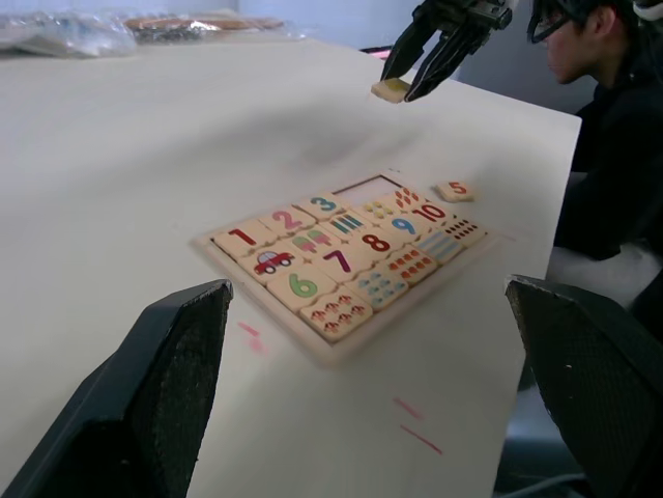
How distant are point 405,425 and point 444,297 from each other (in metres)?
0.10

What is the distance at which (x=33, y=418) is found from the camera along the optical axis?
15.8cm

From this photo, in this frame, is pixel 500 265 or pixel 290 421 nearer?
pixel 290 421

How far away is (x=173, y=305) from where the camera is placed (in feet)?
0.25

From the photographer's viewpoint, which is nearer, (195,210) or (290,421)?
(290,421)

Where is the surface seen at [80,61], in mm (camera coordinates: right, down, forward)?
(-328, -239, 518)

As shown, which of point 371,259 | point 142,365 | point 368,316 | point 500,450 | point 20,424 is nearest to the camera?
point 142,365

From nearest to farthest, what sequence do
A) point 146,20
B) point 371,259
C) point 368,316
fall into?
1. point 368,316
2. point 371,259
3. point 146,20

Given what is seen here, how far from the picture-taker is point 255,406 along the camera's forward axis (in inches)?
7.07

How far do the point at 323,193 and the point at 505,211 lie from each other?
0.17 m

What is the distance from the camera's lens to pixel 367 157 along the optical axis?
414 mm

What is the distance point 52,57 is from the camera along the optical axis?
51.8 cm

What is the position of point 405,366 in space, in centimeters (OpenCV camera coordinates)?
(3.8, 6.2, 21.1)

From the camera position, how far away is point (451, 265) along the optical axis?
0.941 ft

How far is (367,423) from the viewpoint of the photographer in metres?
0.18

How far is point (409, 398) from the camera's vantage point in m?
0.20

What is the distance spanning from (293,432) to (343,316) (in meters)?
0.07

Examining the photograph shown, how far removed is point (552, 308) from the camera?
3.32 inches

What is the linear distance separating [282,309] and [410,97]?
224 millimetres

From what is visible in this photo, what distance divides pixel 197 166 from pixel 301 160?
0.317 ft

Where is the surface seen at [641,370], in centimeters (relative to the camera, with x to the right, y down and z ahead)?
(4.7, 1.9, 6.1)

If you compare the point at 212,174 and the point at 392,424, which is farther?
the point at 212,174

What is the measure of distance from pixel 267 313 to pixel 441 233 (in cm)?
15.7
